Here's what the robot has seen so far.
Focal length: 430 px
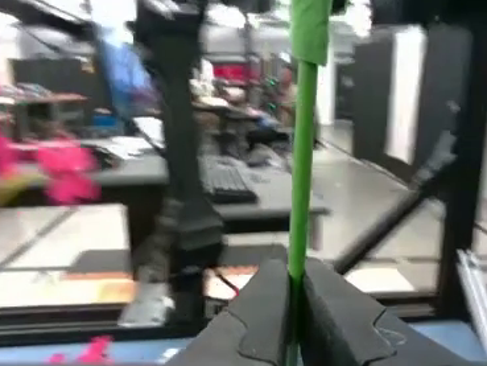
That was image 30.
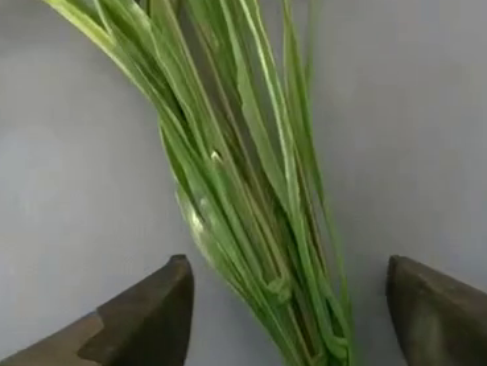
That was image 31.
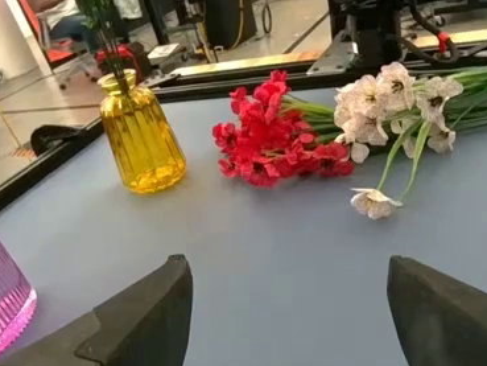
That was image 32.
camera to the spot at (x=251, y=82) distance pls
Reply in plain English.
23.1 inches or so.
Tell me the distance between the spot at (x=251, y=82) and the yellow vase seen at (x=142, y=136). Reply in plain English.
Best guess: 9.2 inches.
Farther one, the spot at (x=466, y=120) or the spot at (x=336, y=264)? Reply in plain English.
The spot at (x=466, y=120) is deeper.
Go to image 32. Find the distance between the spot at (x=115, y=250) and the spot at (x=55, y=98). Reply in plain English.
They're about 180.3 inches apart.
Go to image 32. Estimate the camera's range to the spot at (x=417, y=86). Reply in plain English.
Roughly 13.4 inches.
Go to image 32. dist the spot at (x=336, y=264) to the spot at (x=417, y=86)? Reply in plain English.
approx 6.6 inches
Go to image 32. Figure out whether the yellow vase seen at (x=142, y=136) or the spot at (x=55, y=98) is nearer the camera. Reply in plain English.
The yellow vase seen at (x=142, y=136) is closer to the camera.
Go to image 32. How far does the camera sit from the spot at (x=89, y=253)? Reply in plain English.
14.2 inches.
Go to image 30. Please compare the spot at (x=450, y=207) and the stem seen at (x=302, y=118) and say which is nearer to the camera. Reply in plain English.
The stem seen at (x=302, y=118).
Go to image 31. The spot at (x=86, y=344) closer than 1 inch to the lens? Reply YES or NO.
NO
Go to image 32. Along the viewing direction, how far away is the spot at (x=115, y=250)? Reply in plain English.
About 13.8 inches from the camera.
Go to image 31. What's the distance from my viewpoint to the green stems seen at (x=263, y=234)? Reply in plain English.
Its depth is about 4.0 inches.
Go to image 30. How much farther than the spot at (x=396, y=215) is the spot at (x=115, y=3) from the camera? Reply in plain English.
Around 11.8 inches, I think.
